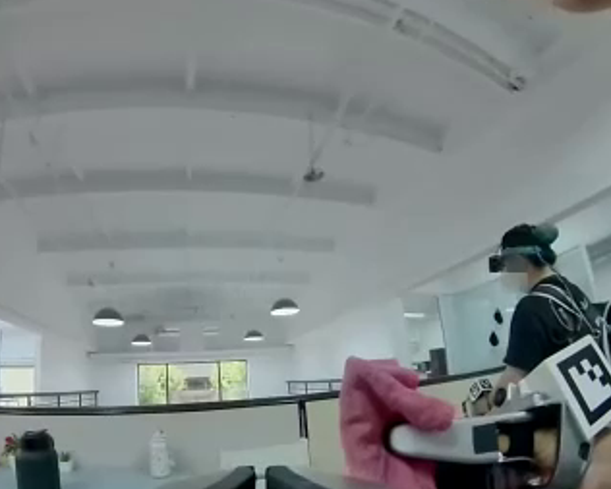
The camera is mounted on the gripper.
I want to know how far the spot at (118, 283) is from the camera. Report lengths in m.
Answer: 5.140 m
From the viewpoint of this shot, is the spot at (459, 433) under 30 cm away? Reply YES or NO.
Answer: YES
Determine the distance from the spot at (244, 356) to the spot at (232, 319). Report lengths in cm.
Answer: 90.7 cm
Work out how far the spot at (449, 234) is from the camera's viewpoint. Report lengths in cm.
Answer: 351.3 cm
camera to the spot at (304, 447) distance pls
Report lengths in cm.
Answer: 96.8 cm
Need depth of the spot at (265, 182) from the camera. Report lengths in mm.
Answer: 4131 mm
